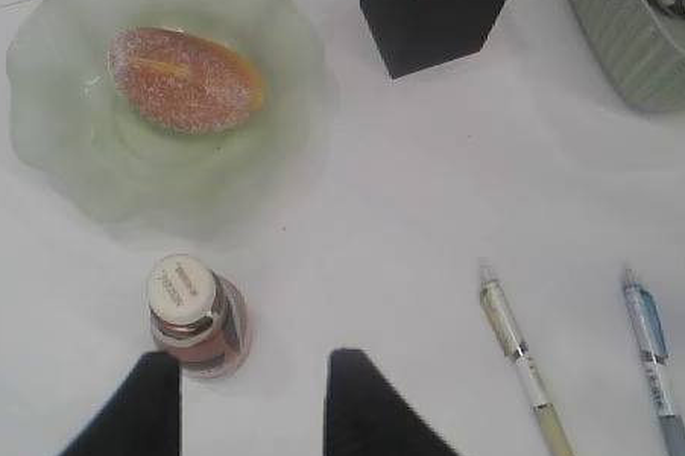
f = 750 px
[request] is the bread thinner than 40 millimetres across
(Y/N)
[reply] N
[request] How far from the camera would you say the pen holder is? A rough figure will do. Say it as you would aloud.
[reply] four hundred ninety-eight millimetres
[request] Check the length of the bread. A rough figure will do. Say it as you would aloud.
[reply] one hundred thirteen millimetres
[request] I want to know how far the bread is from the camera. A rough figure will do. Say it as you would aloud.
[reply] four hundred ninety-nine millimetres
